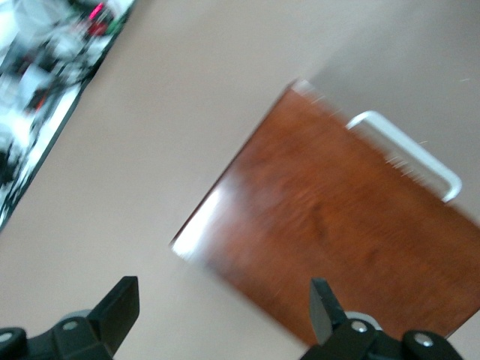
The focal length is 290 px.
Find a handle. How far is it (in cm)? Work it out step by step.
Location: (409, 151)
Edges: (357, 116), (457, 194)
Apparent span = sqrt((457 - 357)**2 + (194 - 116)**2) = 127 px
Actual span ~ 16.6 cm
Distance from the camera = focal length * actual span / apparent span = 290 * 16.6 / 127 = 37.9 cm
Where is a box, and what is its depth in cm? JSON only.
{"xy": [330, 232], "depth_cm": 35.5}
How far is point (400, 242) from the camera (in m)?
0.345
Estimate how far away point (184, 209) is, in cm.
61.0
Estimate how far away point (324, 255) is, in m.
0.361
